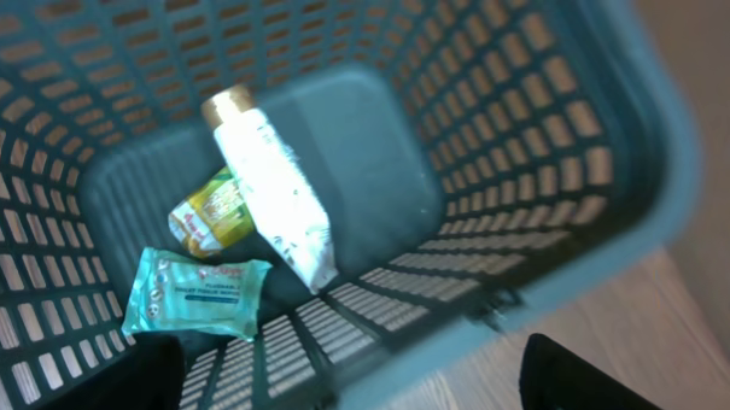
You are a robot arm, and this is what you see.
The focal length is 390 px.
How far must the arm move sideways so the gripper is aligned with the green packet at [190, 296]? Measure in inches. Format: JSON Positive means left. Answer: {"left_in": 5.8}
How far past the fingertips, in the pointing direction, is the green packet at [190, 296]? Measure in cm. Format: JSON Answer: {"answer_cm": 22.9}
